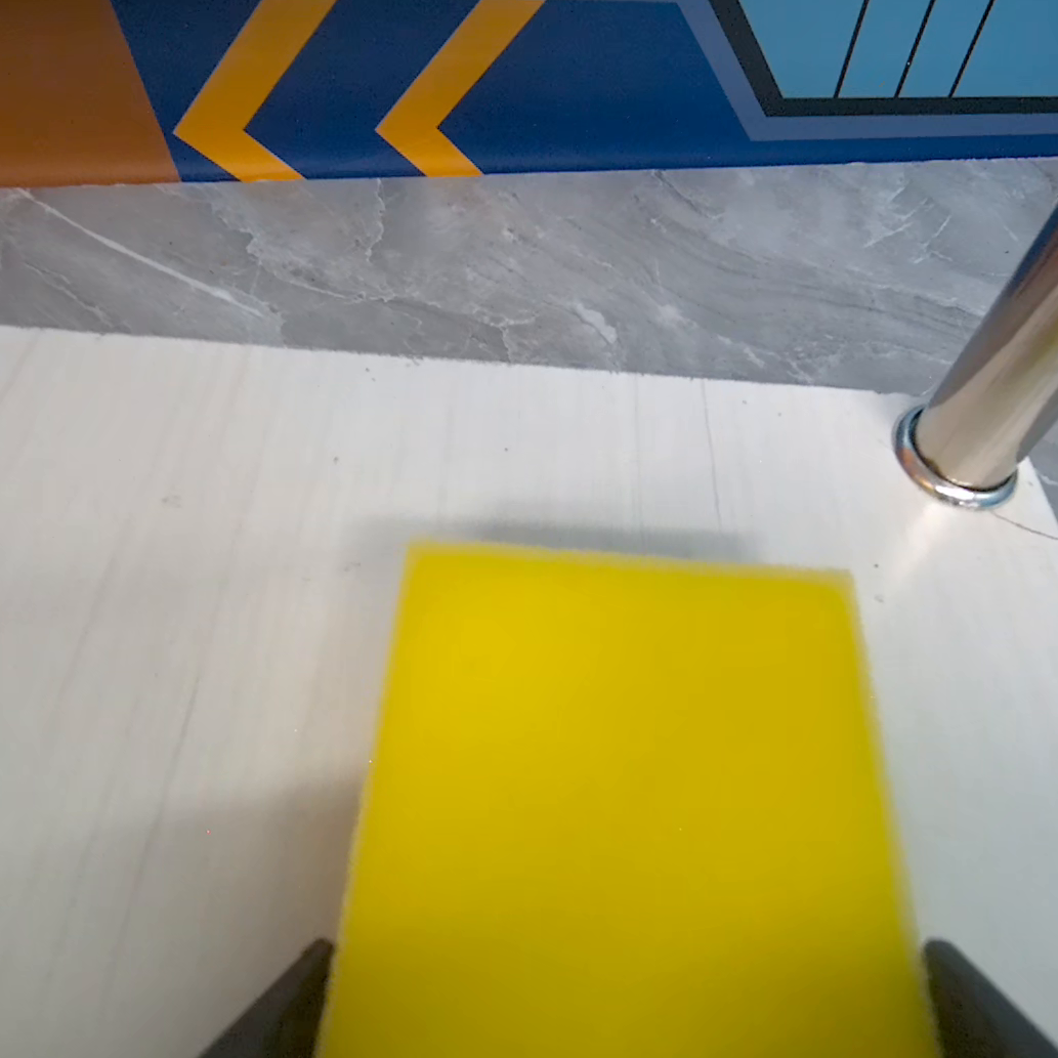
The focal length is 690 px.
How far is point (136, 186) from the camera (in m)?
0.280
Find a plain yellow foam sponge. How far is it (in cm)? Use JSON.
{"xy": [631, 1023], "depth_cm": 7.6}
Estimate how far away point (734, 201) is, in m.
0.331
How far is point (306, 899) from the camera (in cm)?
10.4
